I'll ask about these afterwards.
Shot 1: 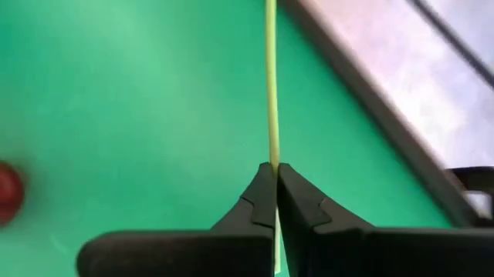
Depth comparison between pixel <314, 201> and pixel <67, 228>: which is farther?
pixel <67, 228>

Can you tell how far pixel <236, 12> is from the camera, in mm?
286 mm

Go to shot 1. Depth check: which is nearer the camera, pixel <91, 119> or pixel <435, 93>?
pixel <91, 119>

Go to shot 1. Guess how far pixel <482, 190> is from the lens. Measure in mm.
252 mm

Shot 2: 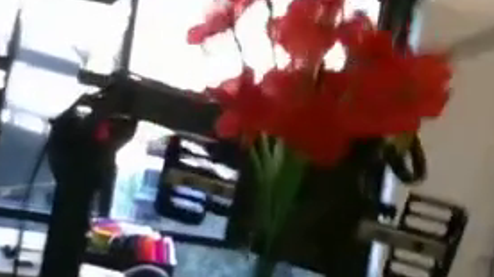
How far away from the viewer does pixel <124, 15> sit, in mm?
3284 mm

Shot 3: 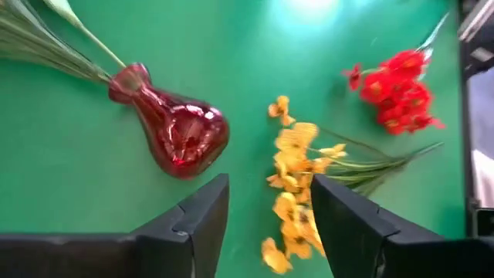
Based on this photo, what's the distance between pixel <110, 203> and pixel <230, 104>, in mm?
149 mm

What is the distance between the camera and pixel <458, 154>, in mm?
359 mm

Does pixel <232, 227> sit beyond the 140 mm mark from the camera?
yes

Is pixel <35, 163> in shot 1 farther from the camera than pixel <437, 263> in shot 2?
no

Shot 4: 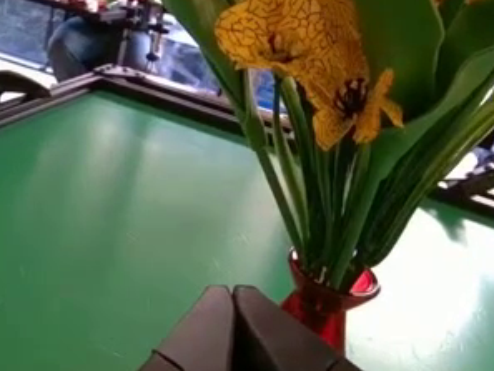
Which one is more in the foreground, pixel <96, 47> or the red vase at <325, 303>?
the red vase at <325, 303>

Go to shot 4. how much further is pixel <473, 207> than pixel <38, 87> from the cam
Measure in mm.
120 mm

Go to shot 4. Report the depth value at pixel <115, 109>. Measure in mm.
702 mm

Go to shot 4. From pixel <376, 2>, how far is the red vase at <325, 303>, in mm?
110 mm

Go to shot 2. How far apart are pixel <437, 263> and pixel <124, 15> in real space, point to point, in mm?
3134 mm

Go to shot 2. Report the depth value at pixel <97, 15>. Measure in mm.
3245 mm

